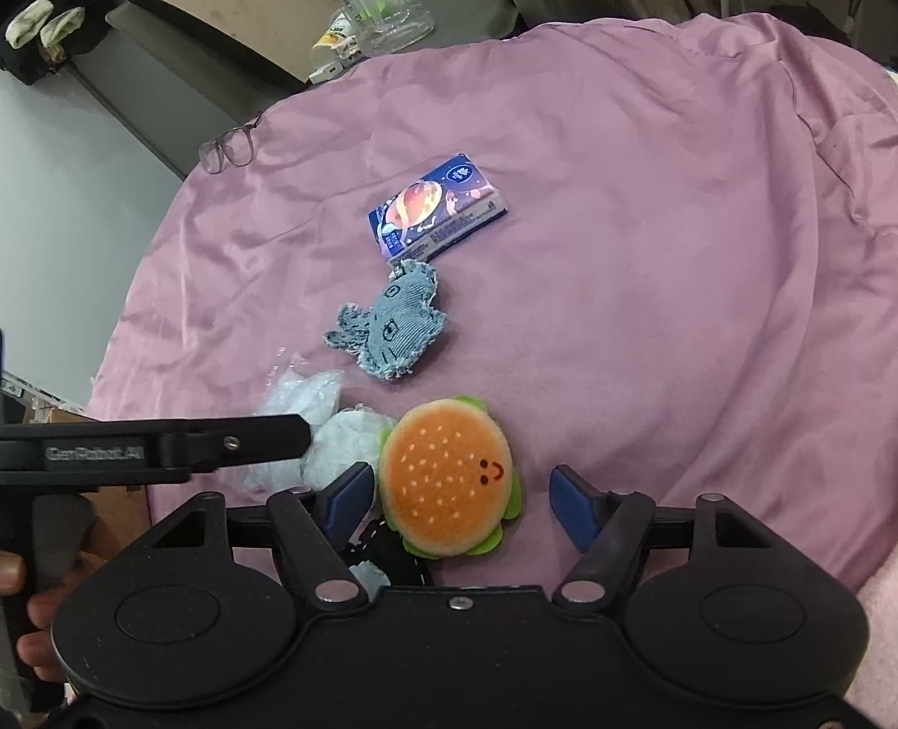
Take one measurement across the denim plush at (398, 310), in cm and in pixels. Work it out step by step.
Physical size ≈ 6.1 cm
Edge pixels: (358, 364), (431, 266)
Apparent size = √((431 − 358)² + (364 − 266)²) = 122 px
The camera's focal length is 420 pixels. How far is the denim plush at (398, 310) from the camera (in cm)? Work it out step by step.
Distance = focal length × physical size ÷ apparent size = 420 × 6.1 ÷ 122 = 21.0 cm
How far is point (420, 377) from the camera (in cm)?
19.9
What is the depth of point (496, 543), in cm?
14.5
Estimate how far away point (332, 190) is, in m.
0.30
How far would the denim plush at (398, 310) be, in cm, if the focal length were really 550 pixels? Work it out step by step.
Distance = focal length × physical size ÷ apparent size = 550 × 6.1 ÷ 122 = 27.5 cm
